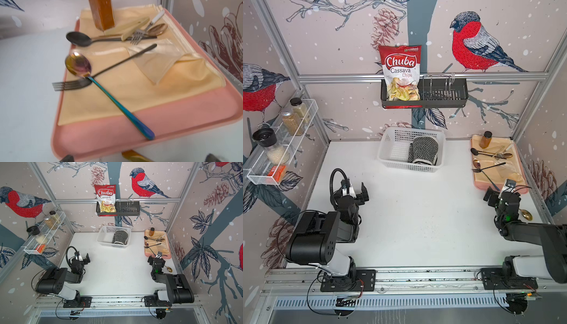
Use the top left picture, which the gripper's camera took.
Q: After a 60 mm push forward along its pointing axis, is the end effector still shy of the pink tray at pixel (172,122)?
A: yes
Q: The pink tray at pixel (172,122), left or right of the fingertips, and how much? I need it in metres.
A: right: 0.050 m
